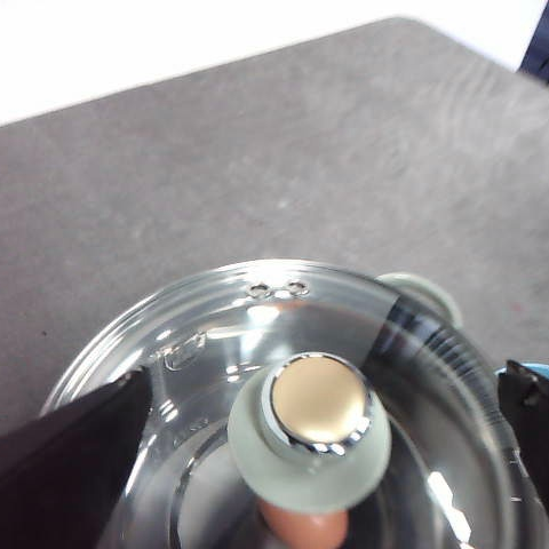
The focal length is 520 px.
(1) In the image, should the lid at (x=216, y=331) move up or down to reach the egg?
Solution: down
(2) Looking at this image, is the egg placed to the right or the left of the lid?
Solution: right
